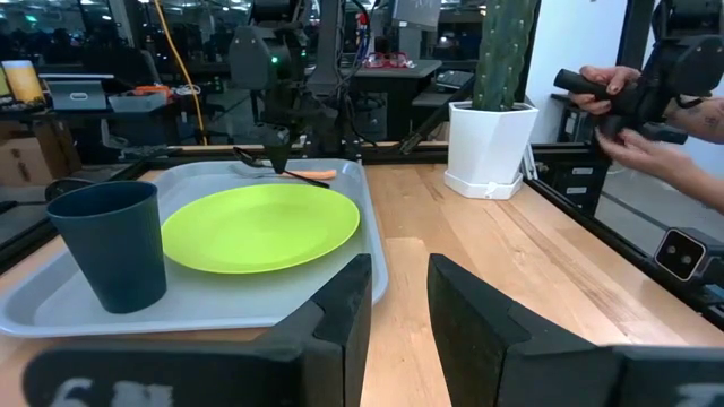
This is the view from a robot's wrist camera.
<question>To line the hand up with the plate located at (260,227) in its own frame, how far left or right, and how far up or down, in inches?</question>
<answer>It's 5.9 in left and 5.4 in down.</answer>
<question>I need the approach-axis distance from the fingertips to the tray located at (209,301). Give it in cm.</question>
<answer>About 20.3 cm.</answer>
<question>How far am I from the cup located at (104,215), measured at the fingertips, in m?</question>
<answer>It's 0.277 m.</answer>
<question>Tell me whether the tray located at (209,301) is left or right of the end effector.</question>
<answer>For the tray located at (209,301), it's left.</answer>
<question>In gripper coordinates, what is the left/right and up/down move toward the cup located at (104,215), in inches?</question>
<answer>It's 8.5 in left and 1.9 in down in the gripper's frame.</answer>
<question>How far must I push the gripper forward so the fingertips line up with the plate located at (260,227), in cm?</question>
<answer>The plate located at (260,227) is 35.0 cm ahead.</answer>
